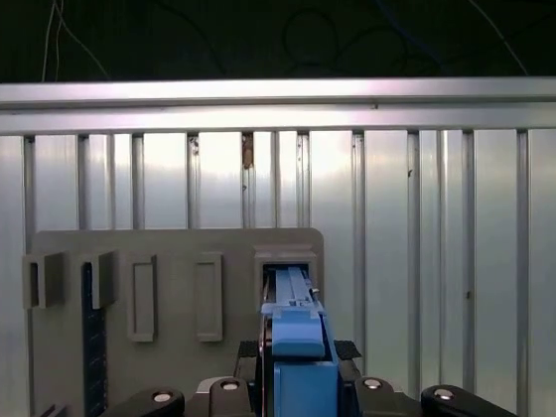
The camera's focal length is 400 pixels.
1. Looking at this photo, what's the depth of the spot at pixel (233, 148)?
It's roughly 0.285 metres from the lens.
2. How far into the scene is the spot at pixel (345, 175), counting from the camera?
Estimated at 0.287 metres.
3. Is the spot at pixel (457, 214) more in the foreground than the spot at pixel (27, 66)?
yep
4. Please estimate how far the spot at pixel (233, 148) lies from the spot at pixel (407, 323).
About 0.179 metres, straight-line.
